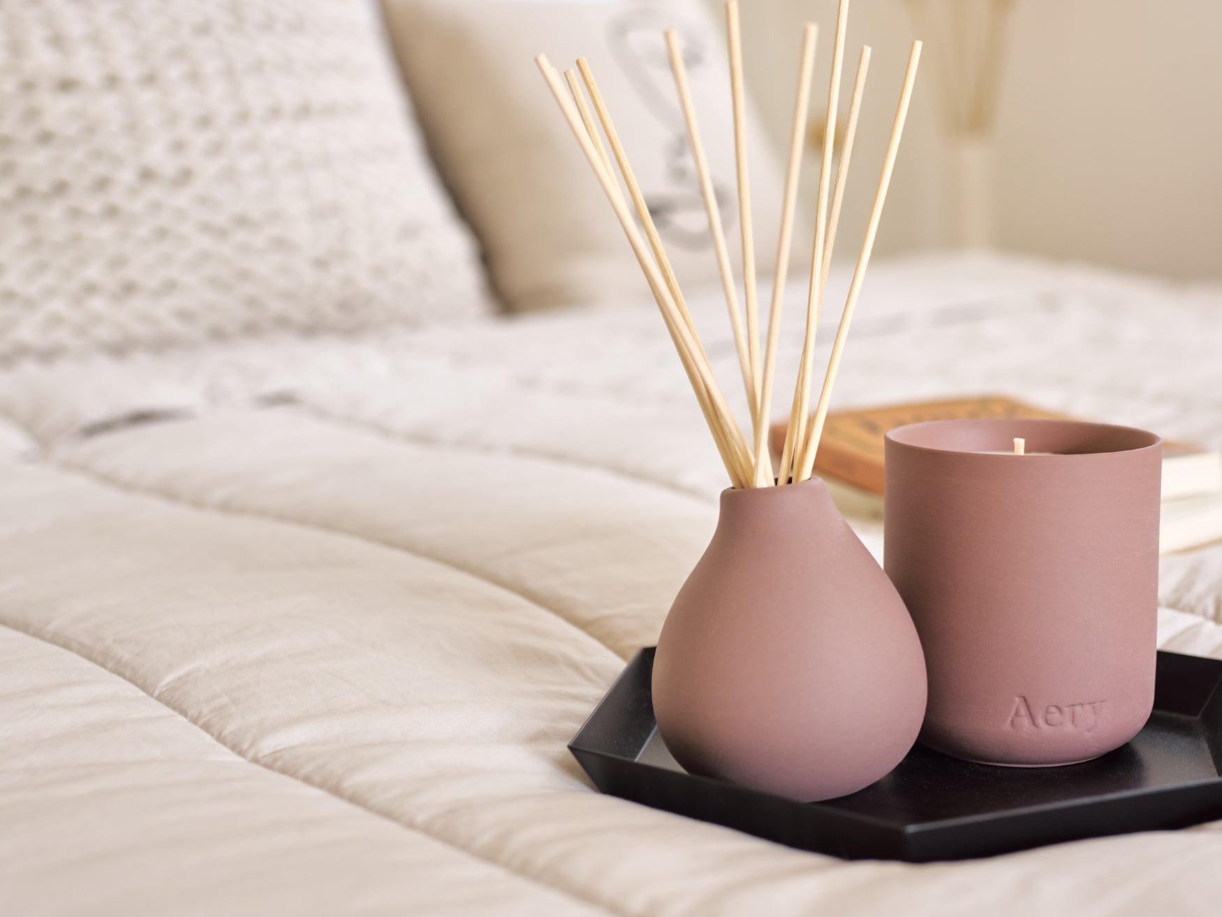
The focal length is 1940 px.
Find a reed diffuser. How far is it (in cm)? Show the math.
Location: (780, 537)
Edge pixels: (730, 3), (802, 794)
Size in the image = sqrt((802 - 730)^2 + (794 - 3)^2) = 794 px
True size: about 24.2 cm
Distance = focal length * true size / size in the image = 1940 * 24.2 / 794 = 59.1 cm
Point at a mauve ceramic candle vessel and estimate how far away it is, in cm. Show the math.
Location: (1026, 582)
Edge pixels: (1004, 420), (1054, 763)
Size in the image = sqrt((1054 - 1004)^2 + (763 - 420)^2) = 347 px
True size: about 10.9 cm
Distance = focal length * true size / size in the image = 1940 * 10.9 / 347 = 60.9 cm
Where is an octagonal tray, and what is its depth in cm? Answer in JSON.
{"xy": [953, 792], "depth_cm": 60.4}
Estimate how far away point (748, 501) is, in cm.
59.9
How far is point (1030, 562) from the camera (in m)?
0.605
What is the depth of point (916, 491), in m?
0.621
